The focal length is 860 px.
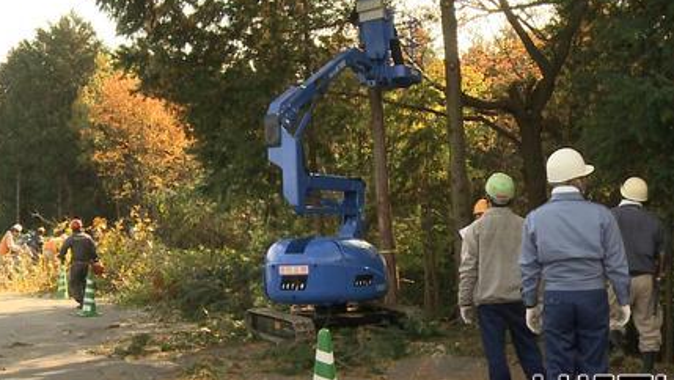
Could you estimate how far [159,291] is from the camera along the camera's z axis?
1775cm

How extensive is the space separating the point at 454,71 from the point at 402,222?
415 centimetres

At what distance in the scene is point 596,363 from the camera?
556cm

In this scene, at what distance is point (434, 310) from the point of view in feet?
49.5

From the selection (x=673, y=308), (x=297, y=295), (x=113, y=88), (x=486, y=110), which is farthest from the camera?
(x=113, y=88)

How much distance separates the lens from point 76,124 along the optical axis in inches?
1843

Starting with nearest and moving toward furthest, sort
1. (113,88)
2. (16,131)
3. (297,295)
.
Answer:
(297,295) < (113,88) < (16,131)

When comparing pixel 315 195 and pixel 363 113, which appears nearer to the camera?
pixel 315 195

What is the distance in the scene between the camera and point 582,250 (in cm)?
547

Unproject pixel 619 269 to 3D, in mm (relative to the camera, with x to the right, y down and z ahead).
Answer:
(1786, 500, 5505)

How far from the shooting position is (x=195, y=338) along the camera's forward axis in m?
11.9

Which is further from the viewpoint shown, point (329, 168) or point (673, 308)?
point (329, 168)

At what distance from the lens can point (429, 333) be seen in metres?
11.0

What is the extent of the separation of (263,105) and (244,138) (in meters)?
0.63

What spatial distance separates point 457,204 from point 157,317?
5859mm

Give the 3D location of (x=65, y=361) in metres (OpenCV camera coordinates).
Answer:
(-3.32, 2.10, 10.50)

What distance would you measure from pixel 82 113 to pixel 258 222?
1163 inches

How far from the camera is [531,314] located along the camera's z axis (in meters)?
5.81

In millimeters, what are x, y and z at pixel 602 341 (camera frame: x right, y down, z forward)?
(1684, 961, 5538)

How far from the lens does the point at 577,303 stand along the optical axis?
18.1 feet

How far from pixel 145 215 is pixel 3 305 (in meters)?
8.49

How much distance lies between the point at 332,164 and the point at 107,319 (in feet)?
16.1
